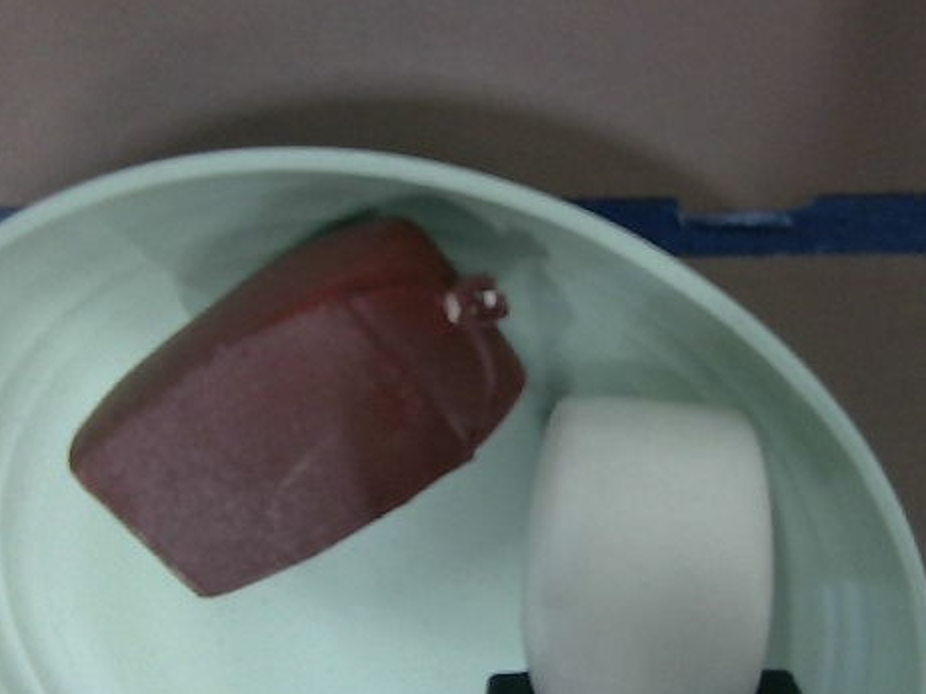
Suppose the pale green plate located at (x=871, y=591) gets flicked horizontally so it crosses the whole picture before leaving. Does it go right or left?
left

If each half of the frame held a separate inventory, which half's inventory, left or right, would be missing the white rounded bun located at (x=647, y=539)?
left

A guess about which side of the glossy reddish-brown bun located at (x=301, y=431) the white rounded bun located at (x=647, y=539) is on turned out correct. Which side was guessed, left or right?
right

